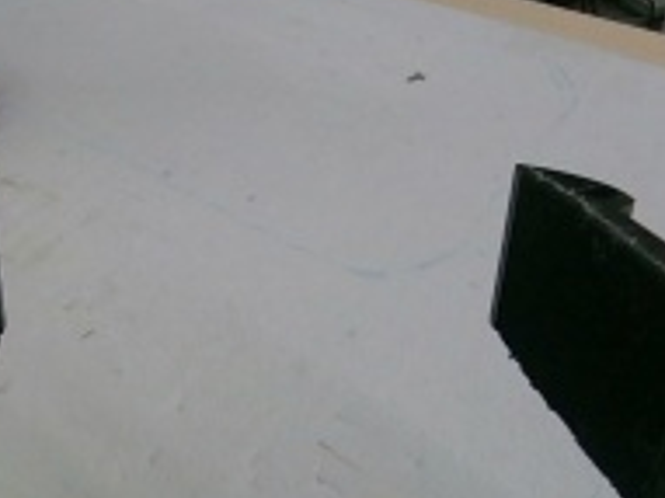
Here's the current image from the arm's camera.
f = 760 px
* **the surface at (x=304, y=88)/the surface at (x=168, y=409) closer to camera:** The surface at (x=168, y=409)
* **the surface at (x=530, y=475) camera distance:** 22 cm
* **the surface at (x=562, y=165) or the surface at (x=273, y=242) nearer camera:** The surface at (x=273, y=242)
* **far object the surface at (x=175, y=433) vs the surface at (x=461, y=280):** The surface at (x=461, y=280)
